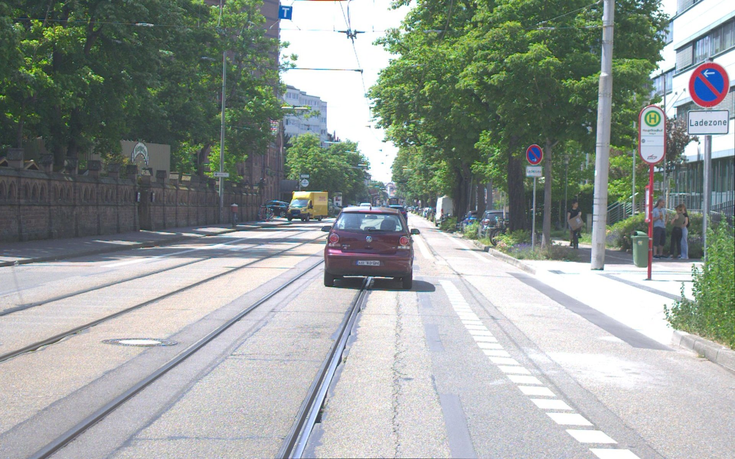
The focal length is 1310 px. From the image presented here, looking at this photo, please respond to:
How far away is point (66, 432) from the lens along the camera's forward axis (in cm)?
852

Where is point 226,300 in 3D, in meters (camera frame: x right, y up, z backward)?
(-2.12, -1.14, -20.10)

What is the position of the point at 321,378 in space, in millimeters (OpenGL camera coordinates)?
(-381, -1331, -11401)

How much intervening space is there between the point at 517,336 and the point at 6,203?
25254mm

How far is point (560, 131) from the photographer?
39.6 meters

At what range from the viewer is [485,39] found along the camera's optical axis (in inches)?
1587

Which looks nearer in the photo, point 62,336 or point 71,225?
point 62,336

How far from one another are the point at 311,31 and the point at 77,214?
1743 cm

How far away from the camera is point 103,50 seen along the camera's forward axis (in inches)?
2252

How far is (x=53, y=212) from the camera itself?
42811mm

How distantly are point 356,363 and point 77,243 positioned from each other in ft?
97.0

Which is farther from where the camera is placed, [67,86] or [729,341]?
[67,86]

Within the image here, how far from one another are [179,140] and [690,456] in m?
69.8

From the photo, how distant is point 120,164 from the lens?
58034 mm

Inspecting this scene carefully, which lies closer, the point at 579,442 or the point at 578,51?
the point at 579,442

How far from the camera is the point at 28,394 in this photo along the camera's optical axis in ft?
32.8

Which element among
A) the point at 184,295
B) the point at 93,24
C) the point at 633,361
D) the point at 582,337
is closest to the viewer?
the point at 633,361

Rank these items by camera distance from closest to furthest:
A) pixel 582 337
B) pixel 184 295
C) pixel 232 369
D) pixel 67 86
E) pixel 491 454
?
pixel 491 454
pixel 232 369
pixel 582 337
pixel 184 295
pixel 67 86

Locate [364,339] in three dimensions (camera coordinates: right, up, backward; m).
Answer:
(0.00, -1.30, -15.08)

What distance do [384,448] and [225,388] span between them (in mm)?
2756

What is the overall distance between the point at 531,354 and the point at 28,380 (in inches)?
214

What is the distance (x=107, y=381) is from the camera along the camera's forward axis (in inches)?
426

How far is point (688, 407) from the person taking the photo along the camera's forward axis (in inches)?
409
